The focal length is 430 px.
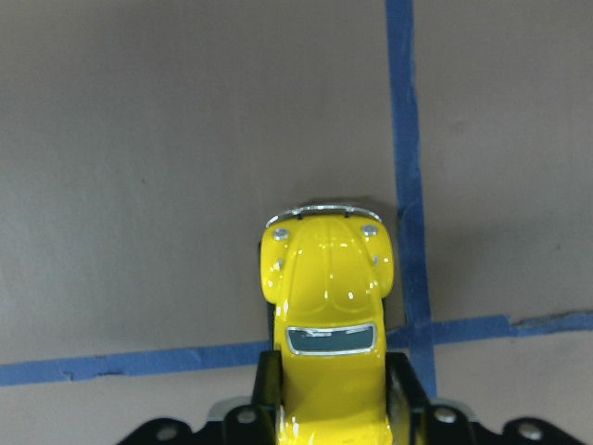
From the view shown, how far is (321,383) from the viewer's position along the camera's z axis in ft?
0.461

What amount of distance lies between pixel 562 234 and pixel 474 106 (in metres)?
0.063

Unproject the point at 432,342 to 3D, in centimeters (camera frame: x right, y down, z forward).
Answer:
(5.5, 4.9, 17.8)

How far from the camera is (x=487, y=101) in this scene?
16.4 cm

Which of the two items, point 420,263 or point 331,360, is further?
point 420,263

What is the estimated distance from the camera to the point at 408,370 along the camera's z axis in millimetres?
140

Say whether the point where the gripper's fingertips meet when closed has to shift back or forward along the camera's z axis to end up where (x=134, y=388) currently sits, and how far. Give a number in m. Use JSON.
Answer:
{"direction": "forward", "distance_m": 0.019}

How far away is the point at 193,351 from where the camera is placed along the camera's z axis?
17.7cm

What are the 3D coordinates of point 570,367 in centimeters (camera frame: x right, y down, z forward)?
(11.5, 6.1, 18.1)

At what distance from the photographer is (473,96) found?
0.536ft

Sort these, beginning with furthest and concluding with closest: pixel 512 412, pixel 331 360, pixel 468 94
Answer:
pixel 512 412 > pixel 468 94 > pixel 331 360

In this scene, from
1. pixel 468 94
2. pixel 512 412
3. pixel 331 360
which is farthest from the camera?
pixel 512 412

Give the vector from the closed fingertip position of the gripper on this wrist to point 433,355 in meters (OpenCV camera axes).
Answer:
(0.044, -0.003, 0.019)

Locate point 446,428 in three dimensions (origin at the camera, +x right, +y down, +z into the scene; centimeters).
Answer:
(3.6, 5.1, 10.6)

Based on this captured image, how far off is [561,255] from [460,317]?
0.156ft

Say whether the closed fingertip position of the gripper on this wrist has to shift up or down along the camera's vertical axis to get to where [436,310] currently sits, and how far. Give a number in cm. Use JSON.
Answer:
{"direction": "up", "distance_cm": 2.2}

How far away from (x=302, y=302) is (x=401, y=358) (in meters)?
0.040

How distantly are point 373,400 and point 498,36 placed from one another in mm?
139

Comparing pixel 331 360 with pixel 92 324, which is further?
pixel 92 324

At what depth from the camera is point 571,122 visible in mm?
166

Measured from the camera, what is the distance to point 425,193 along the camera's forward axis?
169 mm

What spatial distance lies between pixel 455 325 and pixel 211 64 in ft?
0.464

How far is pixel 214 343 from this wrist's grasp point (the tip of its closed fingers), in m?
0.051

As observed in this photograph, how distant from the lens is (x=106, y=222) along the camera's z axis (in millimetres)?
168

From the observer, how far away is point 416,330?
6.99 inches

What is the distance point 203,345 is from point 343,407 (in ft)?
0.215
